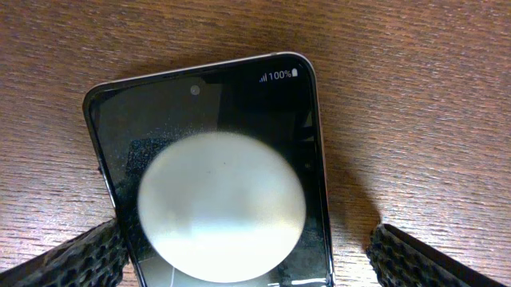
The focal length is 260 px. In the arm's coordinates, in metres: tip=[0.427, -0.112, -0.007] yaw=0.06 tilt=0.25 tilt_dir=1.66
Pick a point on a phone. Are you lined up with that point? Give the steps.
Phone: pixel (247, 96)
Where the gripper would land: (253, 235)
Offset right in the image ≈ -0.002 m
Offset up in the image ≈ 0.050 m
Image right, in the arm's axes = (cos(yaw), sin(yaw)) = (cos(0.06), sin(0.06)) = (0.998, 0.060)
Image up, in the arm's axes = (-sin(yaw), cos(yaw)) = (-0.060, 0.998)
Move = offset right × image right + offset up × image up = -0.002 × (0.998, 0.060) + 0.050 × (-0.060, 0.998) = (-0.005, 0.050) m
New position = tip + move = (0.427, -0.112) + (-0.005, 0.050) = (0.422, -0.062) m
Distance to move = √((-0.005)² + 0.050²) = 0.050 m
Lined up (within 0.02 m)? 0.050 ≥ 0.02, so no
